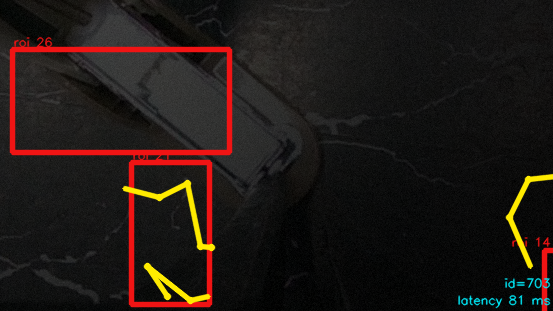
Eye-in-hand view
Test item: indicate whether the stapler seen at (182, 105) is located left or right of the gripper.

Left

